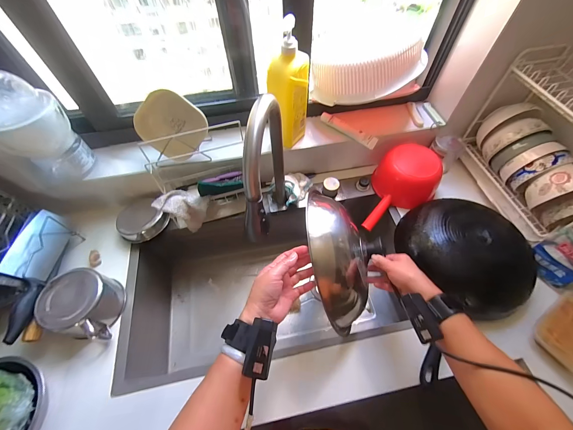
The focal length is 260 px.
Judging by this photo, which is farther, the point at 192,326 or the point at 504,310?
the point at 192,326

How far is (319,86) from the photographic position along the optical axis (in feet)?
2.344

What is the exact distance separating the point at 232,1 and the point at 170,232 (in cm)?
58.2

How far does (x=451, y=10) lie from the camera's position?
0.659 metres

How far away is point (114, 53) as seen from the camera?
61.6 cm

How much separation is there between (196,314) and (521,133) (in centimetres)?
102.1

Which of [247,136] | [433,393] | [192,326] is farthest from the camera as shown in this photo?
[192,326]

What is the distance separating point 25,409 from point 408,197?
94.2 centimetres

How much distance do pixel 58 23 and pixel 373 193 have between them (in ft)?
2.706

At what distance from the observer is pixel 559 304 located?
0.568 meters

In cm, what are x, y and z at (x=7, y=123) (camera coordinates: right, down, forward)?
(-58.6, -19.1, 54.1)

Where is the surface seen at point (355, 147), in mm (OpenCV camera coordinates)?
(213, -207, 794)

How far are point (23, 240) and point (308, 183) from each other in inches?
28.14

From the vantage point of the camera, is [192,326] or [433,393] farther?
[192,326]

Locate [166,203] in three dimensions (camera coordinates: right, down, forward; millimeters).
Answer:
(-292, -28, 628)

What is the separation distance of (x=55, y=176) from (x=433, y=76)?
42.62 inches

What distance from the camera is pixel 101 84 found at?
618 millimetres

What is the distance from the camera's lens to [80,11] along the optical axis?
0.539 meters

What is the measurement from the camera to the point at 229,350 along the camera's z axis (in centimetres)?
35.2

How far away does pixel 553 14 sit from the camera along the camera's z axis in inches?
24.70

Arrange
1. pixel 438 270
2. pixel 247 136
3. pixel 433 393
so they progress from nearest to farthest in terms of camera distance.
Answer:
pixel 247 136 → pixel 433 393 → pixel 438 270

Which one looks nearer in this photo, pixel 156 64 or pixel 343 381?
pixel 343 381

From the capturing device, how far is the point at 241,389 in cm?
33.6
